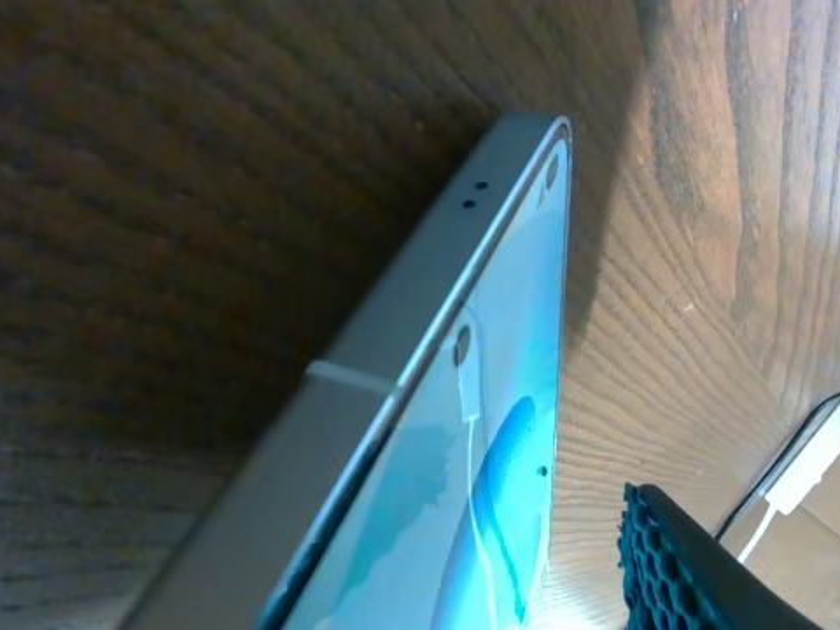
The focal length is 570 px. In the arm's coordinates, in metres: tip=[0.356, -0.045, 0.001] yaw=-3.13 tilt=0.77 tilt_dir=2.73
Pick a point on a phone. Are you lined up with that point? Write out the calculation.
Phone: at (417, 391)
Where the gripper would land if lowered vertically: (496, 517)
Offset right in the picture ≈ -0.015 m
Offset up in the picture ≈ 0.050 m
Picture right, in the arm's axes = (cos(yaw), sin(yaw)) = (cos(-3.13), sin(-3.13)) = (-1.000, -0.012)
Picture up, in the arm's axes = (-sin(yaw), cos(yaw)) = (0.012, -1.000)
Move = offset right * picture right + offset up * picture up = -0.015 * (-1.000, -0.012) + 0.050 * (0.012, -1.000) = (0.016, -0.050) m
Goal = tip + move = (0.356, -0.045) + (0.016, -0.050) = (0.372, -0.095) m
Length of the move = sqrt(0.016^2 + (-0.050)^2) = 0.052 m
Lined up (within 0.02 m)? 0.052 >= 0.02, so no
